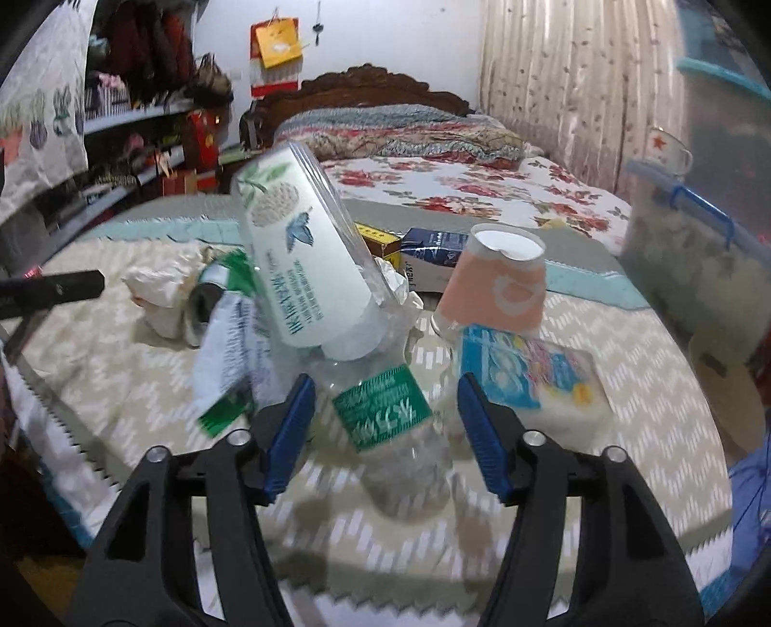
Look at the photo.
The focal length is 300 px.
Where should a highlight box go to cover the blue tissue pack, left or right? Right.
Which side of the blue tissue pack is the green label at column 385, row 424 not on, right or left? Right.
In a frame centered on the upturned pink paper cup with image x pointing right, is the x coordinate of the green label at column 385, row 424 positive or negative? Negative.
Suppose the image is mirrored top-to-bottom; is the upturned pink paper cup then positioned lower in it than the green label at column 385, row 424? Yes.
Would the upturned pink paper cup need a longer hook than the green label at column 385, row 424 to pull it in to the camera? Yes.
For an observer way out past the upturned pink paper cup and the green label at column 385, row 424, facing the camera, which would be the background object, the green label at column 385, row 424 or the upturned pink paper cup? The green label.
